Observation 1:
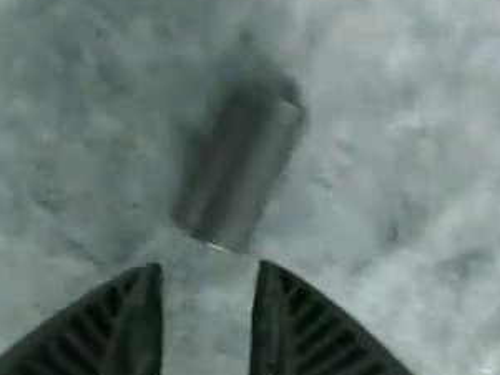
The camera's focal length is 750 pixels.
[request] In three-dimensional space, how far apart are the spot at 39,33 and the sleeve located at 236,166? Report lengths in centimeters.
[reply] 6.0 centimetres.
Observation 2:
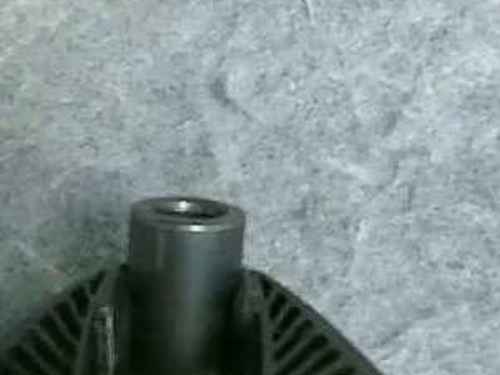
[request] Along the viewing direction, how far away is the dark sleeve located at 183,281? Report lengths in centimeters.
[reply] 11.7 centimetres.
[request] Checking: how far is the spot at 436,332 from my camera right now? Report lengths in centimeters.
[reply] 16.6 centimetres.
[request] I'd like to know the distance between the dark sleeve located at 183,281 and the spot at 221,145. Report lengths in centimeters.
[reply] 7.7 centimetres.
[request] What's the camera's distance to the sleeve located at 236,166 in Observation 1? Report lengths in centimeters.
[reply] 15.6 centimetres.
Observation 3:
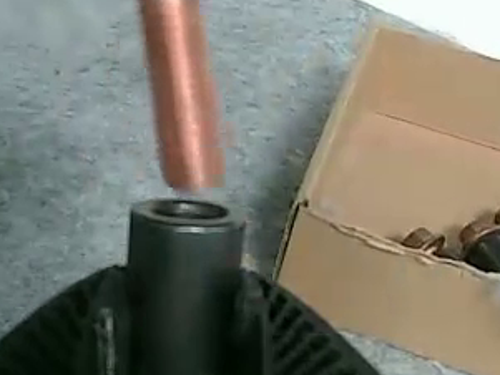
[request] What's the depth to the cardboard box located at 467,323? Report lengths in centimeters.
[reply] 25.5 centimetres.
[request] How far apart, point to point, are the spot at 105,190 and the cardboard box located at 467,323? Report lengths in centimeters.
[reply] 15.0 centimetres.
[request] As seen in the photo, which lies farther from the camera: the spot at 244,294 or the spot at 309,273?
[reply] The spot at 309,273.
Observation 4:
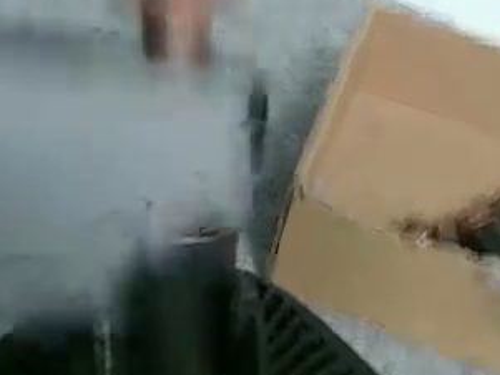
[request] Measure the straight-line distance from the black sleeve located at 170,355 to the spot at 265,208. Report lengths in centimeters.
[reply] 19.3 centimetres.
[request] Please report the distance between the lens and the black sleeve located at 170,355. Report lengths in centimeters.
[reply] 11.9 centimetres.
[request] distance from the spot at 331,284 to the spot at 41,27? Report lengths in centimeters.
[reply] 22.2 centimetres.
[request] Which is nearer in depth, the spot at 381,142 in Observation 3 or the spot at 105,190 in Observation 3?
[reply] The spot at 105,190 in Observation 3.
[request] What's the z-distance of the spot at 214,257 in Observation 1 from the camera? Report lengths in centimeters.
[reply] 16.9 centimetres.
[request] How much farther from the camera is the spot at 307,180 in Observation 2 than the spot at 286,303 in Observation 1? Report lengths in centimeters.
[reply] 6.4 centimetres.
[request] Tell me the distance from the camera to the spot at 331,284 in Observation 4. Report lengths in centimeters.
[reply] 26.2 centimetres.
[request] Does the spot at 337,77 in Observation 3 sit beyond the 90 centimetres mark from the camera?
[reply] No.
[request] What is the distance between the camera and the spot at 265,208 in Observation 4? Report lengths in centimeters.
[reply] 31.0 centimetres.
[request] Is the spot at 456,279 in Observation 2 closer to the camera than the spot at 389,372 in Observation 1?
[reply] No.
